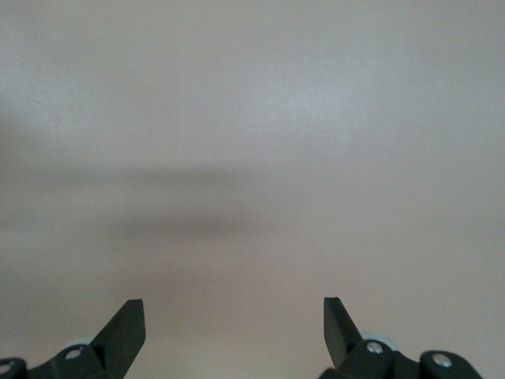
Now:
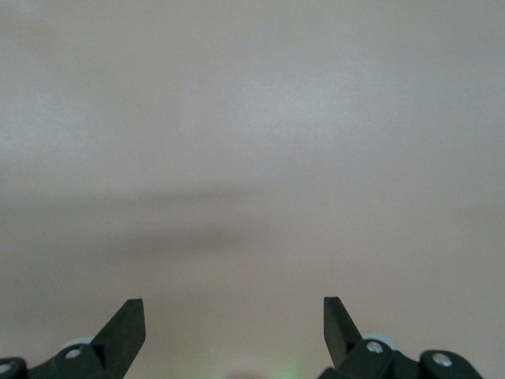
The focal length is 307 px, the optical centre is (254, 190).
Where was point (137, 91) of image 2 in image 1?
[130, 73]
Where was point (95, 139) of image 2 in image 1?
[78, 124]
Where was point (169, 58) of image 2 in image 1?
[168, 39]
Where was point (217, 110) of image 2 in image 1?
[219, 102]
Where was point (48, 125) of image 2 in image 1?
[26, 104]
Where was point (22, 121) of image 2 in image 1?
out of view
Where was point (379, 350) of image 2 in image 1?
on the gripper
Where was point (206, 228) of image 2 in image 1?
[197, 233]
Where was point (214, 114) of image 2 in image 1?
[215, 106]
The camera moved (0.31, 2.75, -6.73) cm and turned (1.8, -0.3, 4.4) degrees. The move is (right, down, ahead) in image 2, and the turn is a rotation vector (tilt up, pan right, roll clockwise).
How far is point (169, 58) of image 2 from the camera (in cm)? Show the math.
Match in image 1: (168, 39)
Lens distortion: small
Without the rotation = (168, 39) rotated by (-1.8, 0.3, -4.4) degrees = (160, 58)
Shift in x = 160 - 169 = -9 px, too small to triangulate
Depth: about 59.2 cm
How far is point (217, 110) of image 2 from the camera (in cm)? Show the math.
Match in image 1: (219, 102)
Lens distortion: small
Without the rotation = (219, 102) rotated by (-1.8, 0.3, -4.4) degrees = (215, 115)
Shift in y = 115 - 110 = 5 px, too small to triangulate
Depth: about 61.0 cm
